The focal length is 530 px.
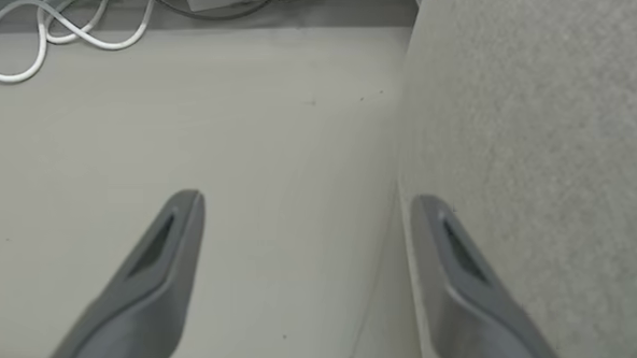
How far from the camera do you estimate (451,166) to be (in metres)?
0.228

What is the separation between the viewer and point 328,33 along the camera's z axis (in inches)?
25.89

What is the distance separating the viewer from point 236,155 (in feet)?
1.714

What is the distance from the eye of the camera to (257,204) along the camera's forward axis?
48.4 cm

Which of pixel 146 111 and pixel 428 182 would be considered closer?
pixel 428 182

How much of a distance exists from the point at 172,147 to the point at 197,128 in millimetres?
35

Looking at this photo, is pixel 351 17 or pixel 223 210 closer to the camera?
pixel 223 210

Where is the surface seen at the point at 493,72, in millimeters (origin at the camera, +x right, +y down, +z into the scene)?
(64, -39, 193)

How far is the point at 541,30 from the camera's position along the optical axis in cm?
16.7

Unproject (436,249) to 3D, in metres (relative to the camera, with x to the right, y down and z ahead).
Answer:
(0.020, 0.012, 0.088)

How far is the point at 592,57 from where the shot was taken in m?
0.143

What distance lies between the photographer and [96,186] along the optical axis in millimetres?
491

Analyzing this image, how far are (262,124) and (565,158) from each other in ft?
1.412

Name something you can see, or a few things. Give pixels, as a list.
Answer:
- coiled white cable (36, 47)

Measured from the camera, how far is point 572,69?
0.149 m

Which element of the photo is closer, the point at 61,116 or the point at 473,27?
the point at 473,27

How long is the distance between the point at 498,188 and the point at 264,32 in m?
0.526

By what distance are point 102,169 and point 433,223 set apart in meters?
0.470
